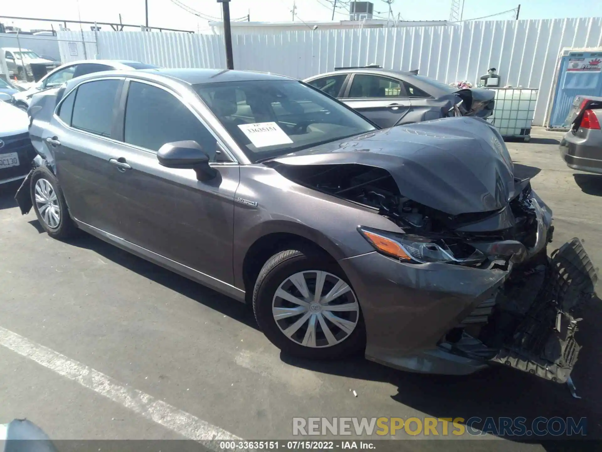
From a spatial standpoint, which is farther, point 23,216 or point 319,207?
point 23,216

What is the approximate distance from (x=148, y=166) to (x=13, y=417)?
5.80 feet

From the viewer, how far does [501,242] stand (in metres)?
2.32

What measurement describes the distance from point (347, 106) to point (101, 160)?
7.31 ft

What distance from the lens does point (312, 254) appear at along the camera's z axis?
8.20 ft

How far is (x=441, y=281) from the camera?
2145 mm

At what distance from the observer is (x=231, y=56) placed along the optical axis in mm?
13156

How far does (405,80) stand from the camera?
727 centimetres

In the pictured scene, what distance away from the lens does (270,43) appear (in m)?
15.3

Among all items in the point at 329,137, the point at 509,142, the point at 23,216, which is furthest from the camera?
the point at 509,142

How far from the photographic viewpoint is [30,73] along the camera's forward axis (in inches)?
829

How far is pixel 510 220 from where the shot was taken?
2633 millimetres

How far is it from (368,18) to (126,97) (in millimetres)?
32543

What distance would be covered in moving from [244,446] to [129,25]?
74.3 feet

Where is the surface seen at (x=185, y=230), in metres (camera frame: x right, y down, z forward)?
(-0.83, 0.03, 3.08)

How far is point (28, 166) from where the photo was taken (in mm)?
6023

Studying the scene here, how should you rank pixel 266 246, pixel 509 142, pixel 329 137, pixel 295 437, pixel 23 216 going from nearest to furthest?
pixel 295 437
pixel 266 246
pixel 329 137
pixel 23 216
pixel 509 142

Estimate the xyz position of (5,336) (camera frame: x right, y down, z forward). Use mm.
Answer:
(-2092, 777, 3051)

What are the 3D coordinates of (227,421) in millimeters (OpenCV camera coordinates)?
(-395, 1046, 2316)

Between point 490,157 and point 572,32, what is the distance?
11207 millimetres

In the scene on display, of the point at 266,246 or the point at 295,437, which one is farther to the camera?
the point at 266,246

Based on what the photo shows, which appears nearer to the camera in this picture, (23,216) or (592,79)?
(23,216)

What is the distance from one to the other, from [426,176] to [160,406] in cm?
196
